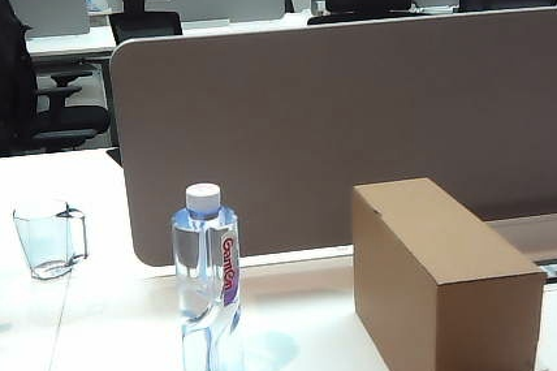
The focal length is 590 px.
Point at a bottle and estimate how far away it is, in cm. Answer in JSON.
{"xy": [204, 227], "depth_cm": 53.5}
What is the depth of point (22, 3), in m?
4.065
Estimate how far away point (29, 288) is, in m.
0.871
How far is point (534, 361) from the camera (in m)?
0.516
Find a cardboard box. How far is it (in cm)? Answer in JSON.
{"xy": [448, 298], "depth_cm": 48.6}
